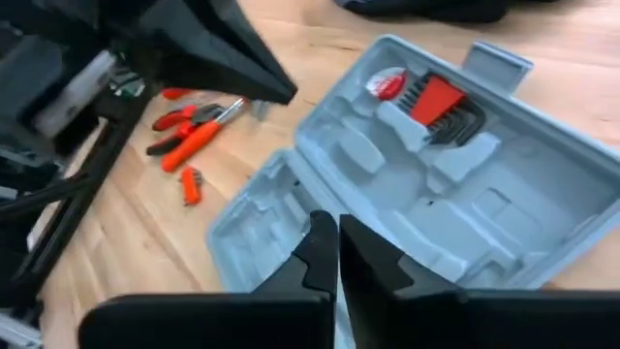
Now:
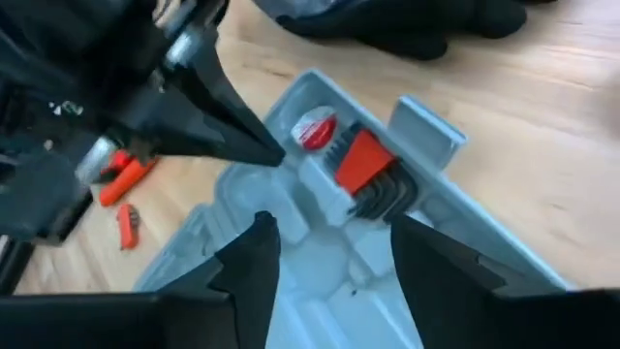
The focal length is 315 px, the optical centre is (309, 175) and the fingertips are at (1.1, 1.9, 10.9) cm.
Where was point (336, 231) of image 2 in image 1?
[412, 157]
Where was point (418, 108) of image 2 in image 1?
[489, 48]
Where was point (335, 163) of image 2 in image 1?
[408, 106]
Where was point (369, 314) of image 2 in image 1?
[446, 218]
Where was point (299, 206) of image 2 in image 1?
[375, 144]
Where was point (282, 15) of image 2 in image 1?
[350, 1]
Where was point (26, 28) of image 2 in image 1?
out of view
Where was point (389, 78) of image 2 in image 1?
[451, 42]
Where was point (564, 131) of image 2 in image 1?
[608, 66]
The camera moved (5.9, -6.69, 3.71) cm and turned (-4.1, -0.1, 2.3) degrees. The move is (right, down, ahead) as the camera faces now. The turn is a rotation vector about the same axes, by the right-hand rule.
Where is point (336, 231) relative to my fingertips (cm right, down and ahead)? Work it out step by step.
In image 1: (412, 157)
Lens distortion: small
With the camera's turn undone = (412, 157) rotated by (4.1, 0.1, -2.3) degrees = (412, 130)
Disparity in y = 130 - 231 = -101 px
Pixels from centre = 130 - 175 = -45 px
Depth = (focal length * move down - pixels from centre * move ahead) / disparity = (315 * (-6.69) - (-45) * 3.71) / (-101) = (-2107.35 - (-166.95)) / (-101) = -1940.4 / (-101) = 19.2 cm
Right of the camera = (x - centre x) * depth / focal length = (336 - 309) * 19.2 / 315 = 1.6 cm
Down from the camera = (y - centre y) * depth / focal length = (231 - 175) * 19.2 / 315 = 3.4 cm
From the fingertips = (right, down, depth) - fingertips = (1.6, 3.4, 19.2) - (1.1, 1.9, 10.9) = (0.5, 1.5, 8.3) cm
Between the fingers? no
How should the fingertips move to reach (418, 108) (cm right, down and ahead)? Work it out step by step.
In image 1: (489, 48)
Lens distortion: small
With the camera's turn undone = (489, 48) rotated by (4.1, 0.1, -2.3) degrees = (490, 13)
Disparity in y = 13 - 108 = -95 px
Pixels from centre = 13 - 175 = -162 px
Depth = (focal length * move down - pixels from centre * move ahead) / disparity = (315 * (-6.69) - (-162) * 3.71) / (-95) = (-2107.35 - (-601.02)) / (-95) = -1506.33 / (-95) = 15.9 cm
Right of the camera = (x - centre x) * depth / focal length = (418 - 309) * 15.9 / 315 = 5.5 cm
Down from the camera = (y - centre y) * depth / focal length = (108 - 175) * 15.9 / 315 = -3.4 cm
From the fingertips = (right, down, depth) - fingertips = (5.5, -3.4, 15.9) - (1.1, 1.9, 10.9) = (4.4, -5.3, 5.0) cm
Between the fingers? no
